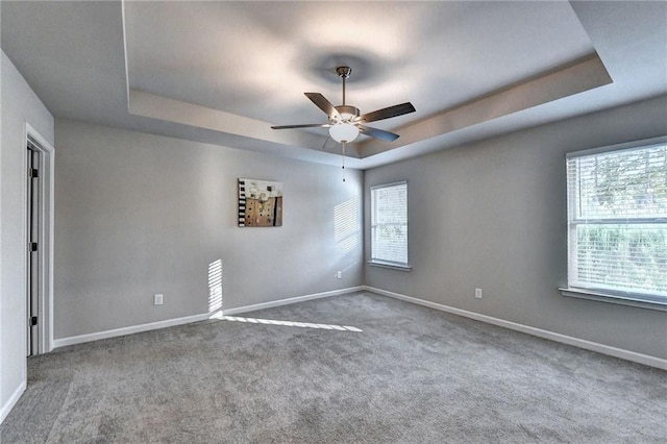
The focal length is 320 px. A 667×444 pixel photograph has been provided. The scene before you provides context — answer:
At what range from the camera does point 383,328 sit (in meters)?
3.84

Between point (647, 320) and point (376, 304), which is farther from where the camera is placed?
point (376, 304)

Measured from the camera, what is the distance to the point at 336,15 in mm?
2080

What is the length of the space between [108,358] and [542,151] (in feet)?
16.4

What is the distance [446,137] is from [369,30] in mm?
2164

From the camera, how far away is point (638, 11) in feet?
5.68

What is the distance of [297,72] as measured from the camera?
9.34 feet

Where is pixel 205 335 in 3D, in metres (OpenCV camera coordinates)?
(-1.46, 1.30, 3.62)

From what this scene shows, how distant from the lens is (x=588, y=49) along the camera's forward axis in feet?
8.05

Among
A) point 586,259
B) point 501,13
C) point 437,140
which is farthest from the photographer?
point 437,140

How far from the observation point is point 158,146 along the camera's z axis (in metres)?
3.90

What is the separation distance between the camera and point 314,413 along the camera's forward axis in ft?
6.93

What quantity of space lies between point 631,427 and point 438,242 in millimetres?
2968

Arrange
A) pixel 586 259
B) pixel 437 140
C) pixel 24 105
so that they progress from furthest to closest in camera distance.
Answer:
pixel 437 140 → pixel 586 259 → pixel 24 105

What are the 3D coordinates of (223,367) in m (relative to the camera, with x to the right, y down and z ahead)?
(-0.98, 1.29, 2.80)

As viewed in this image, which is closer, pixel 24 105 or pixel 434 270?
pixel 24 105

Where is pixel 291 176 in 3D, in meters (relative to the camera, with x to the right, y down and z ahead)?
(-0.68, -0.73, 5.10)

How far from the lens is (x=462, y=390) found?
2402 mm

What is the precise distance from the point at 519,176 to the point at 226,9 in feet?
11.5

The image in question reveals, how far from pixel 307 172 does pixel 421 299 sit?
2.76 meters

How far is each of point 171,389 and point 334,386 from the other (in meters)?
1.25

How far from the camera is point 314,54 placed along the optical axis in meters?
2.55

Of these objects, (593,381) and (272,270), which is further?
(272,270)
